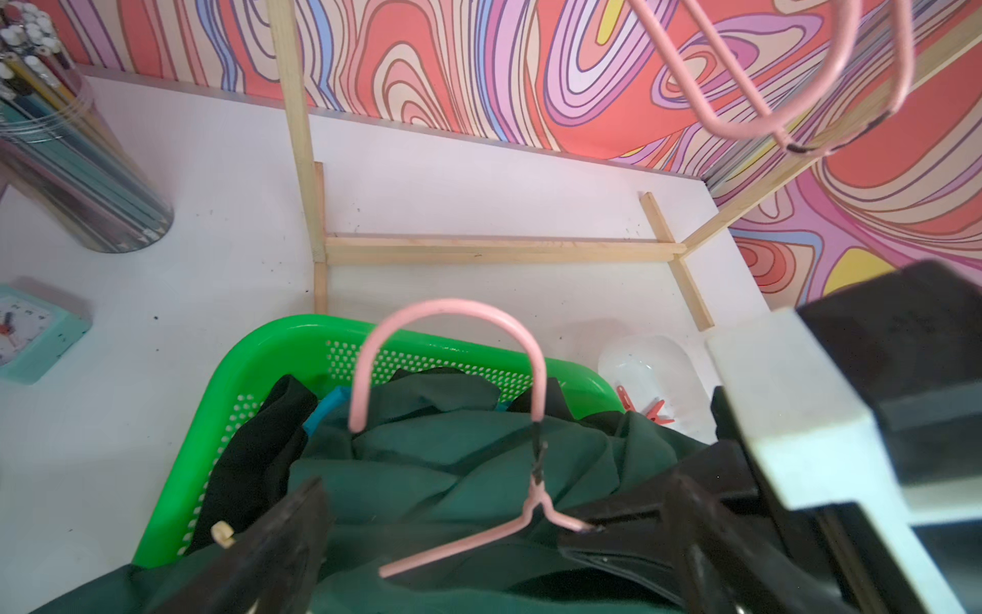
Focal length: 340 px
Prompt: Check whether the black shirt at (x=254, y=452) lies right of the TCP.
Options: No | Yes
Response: No

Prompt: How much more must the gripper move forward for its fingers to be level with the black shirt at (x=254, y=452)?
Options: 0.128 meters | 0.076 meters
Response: 0.128 meters

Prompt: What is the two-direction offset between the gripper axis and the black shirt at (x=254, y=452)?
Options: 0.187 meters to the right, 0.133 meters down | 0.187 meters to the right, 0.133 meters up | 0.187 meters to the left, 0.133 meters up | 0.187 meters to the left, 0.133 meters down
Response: 0.187 meters to the left, 0.133 meters down

